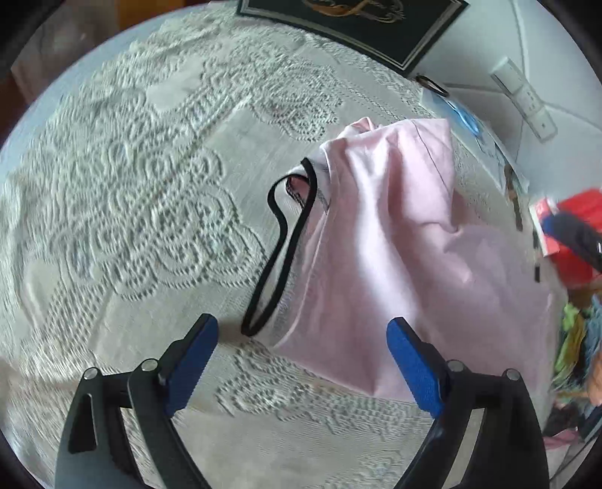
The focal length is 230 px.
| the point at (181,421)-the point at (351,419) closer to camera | the point at (181,421) |
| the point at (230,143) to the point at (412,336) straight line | 15.3 cm |
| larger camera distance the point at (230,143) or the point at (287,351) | the point at (230,143) |
